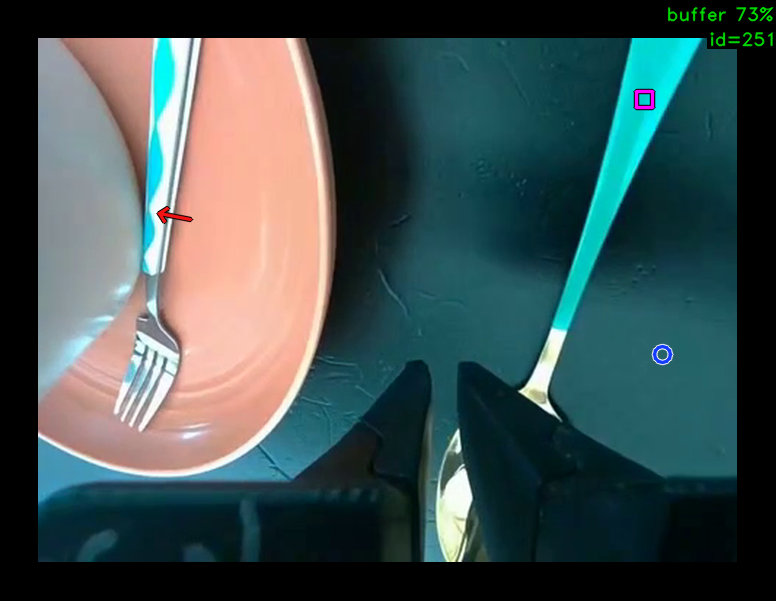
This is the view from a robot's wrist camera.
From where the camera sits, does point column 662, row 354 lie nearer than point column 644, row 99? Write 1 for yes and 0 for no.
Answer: 0
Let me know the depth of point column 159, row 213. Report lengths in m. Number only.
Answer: 0.166
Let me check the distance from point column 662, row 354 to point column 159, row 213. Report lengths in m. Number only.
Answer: 0.166
